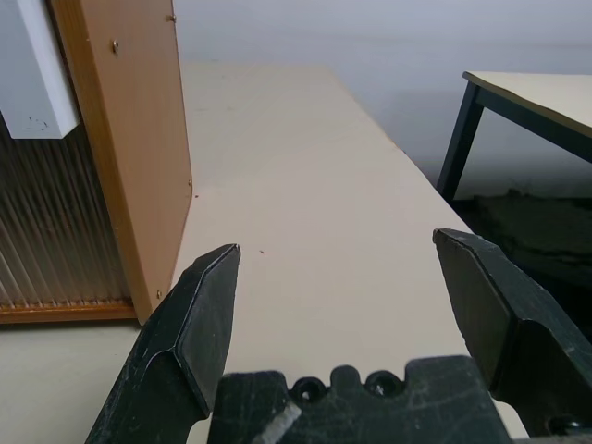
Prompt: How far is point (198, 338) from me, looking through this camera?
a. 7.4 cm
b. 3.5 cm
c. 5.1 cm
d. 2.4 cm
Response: a.

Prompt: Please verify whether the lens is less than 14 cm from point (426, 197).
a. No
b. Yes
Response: a.

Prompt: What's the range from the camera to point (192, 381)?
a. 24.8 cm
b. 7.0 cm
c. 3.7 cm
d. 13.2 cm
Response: b.

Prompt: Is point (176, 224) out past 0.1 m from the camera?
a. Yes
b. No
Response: a.

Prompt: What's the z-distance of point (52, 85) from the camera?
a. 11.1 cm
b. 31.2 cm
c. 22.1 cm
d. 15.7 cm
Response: a.

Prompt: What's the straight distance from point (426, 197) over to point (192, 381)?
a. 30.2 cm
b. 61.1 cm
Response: a.

